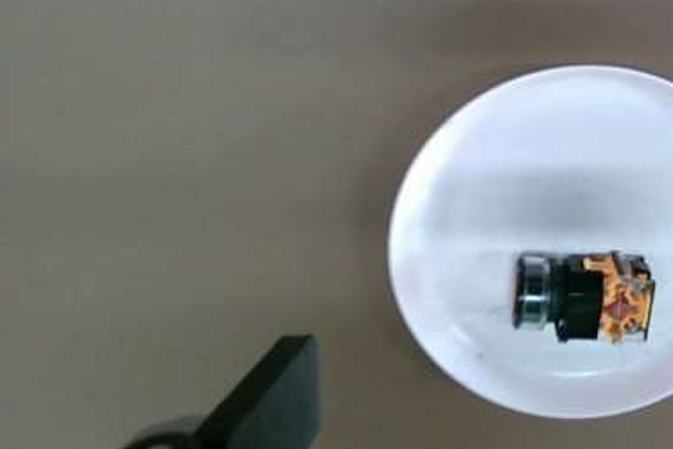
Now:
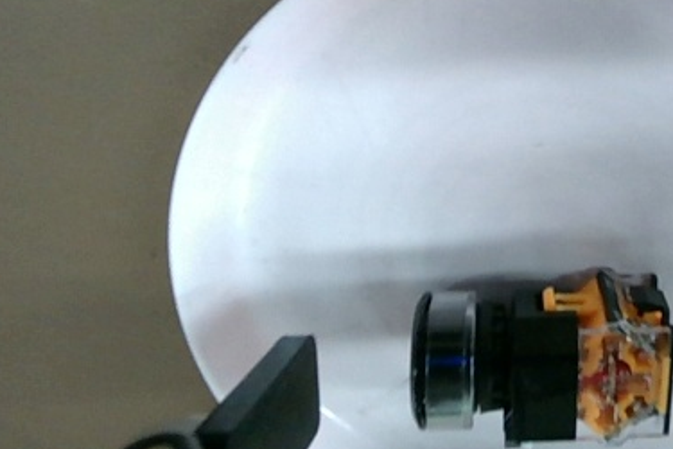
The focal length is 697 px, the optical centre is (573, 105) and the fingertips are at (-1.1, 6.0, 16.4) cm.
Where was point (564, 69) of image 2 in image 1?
[604, 141]
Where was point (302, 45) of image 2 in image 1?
[469, 122]
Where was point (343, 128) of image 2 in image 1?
[483, 164]
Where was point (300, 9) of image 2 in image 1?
[477, 106]
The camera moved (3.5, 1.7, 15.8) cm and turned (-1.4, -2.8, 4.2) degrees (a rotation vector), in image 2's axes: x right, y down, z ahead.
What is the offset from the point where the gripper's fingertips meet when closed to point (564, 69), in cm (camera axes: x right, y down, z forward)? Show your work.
In image 1: (604, 141)
Lens distortion: small
Corrected for the turn = (604, 141) rotated by (1.4, 2.8, -4.2) degrees = (640, 120)
Shift in x = 640 - 564 = 76 px
Pixels from centre = 640 - 573 = 67 px
Depth = (focal length × move right - pixels from centre × move ahead) / shift = (697 × 3.5 - 67 × 15.8) / 76 = (2439.5 - 1058.6) / 76 = 1380.9 / 76 = 18.2 cm
Right of the camera = (x - centre x) × depth / focal length = (564 - 573) × 18.2 / 697 = -0.2 cm
Down from the camera = (y - centre y) × depth / focal length = (69 - 105) × 18.2 / 697 = -0.9 cm
Offset = (right, down, depth) - fingertips = (-0.2, -0.9, 18.2) - (-1.1, 6.0, 16.4) = (0.9, -6.9, 1.8) cm
Between the fingers? no
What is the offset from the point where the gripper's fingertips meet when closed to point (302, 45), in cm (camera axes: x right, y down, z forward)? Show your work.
In image 1: (469, 122)
Lens distortion: small
Corrected for the turn = (469, 122) rotated by (1.4, 2.8, -4.2) degrees = (504, 111)
Shift in x = 504 - 302 = 202 px
Pixels from centre = 504 - 573 = -69 px
Depth = (focal length × move right - pixels from centre × move ahead) / shift = (697 × 3.5 - (-69) × 15.8) / 202 = (2439.5 - (-1090.2)) / 202 = 3529.7 / 202 = 17.5 cm
Right of the camera = (x - centre x) × depth / focal length = (302 - 573) × 17.5 / 697 = -6.8 cm
Down from the camera = (y - centre y) × depth / focal length = (45 - 105) × 17.5 / 697 = -1.5 cm
Offset = (right, down, depth) - fingertips = (-6.8, -1.5, 17.5) - (-1.1, 6.0, 16.4) = (-5.7, -7.5, 1.1) cm
Between the fingers? no
